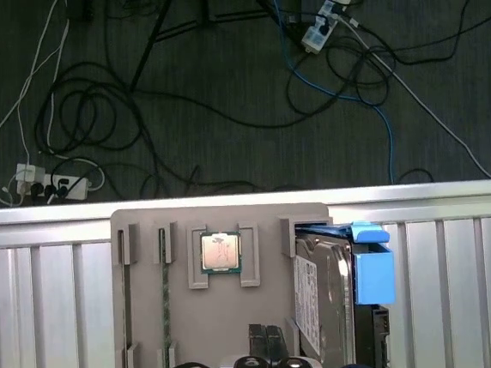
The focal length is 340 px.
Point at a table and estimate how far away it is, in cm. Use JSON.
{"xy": [34, 299], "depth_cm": 31.9}
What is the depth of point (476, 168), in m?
1.184
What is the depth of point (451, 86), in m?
1.172
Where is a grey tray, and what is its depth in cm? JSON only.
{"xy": [222, 330], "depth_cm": 31.8}
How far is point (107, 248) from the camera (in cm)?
32.2
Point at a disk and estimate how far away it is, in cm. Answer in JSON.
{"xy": [317, 292], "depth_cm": 22.7}
